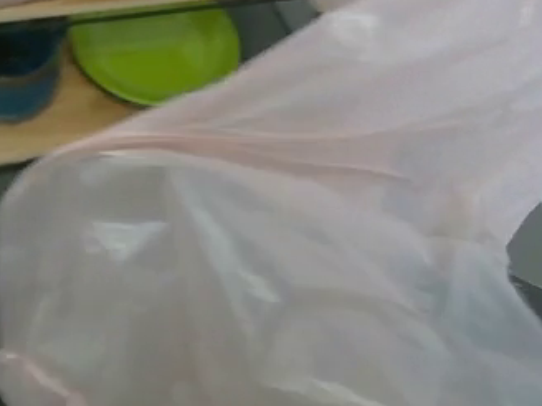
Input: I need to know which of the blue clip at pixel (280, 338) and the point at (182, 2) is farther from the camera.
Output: no blue clip in this image
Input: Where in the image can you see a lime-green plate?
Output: (156, 53)
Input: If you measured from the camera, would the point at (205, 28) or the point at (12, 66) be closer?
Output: the point at (12, 66)
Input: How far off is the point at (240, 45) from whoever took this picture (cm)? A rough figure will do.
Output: 60 centimeters
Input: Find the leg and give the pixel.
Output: no leg in view
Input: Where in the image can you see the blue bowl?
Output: (7, 70)
